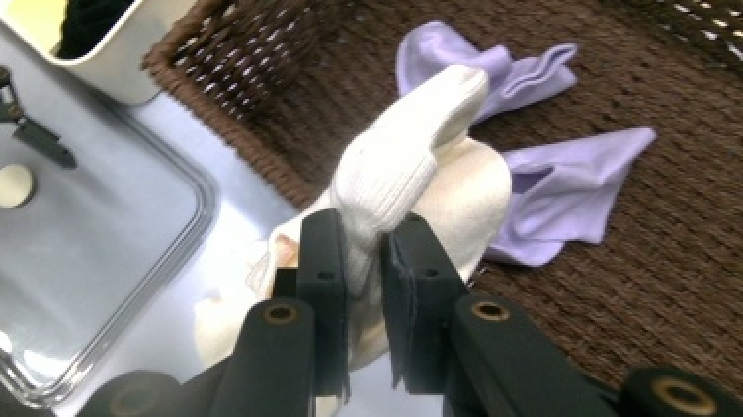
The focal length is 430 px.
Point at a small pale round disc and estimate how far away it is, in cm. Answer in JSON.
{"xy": [12, 184], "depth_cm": 33.2}
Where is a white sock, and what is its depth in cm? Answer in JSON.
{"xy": [410, 165], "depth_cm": 9.6}
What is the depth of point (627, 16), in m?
0.29
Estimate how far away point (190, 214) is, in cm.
31.2
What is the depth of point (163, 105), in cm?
33.2
